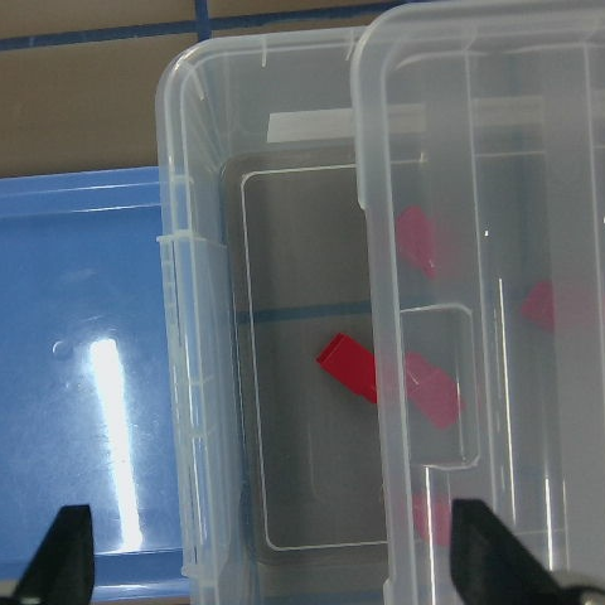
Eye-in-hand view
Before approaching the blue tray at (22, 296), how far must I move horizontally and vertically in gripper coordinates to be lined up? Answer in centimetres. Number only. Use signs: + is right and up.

(-17.7, 3.0)

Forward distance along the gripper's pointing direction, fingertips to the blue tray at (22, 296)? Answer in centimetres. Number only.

32.3

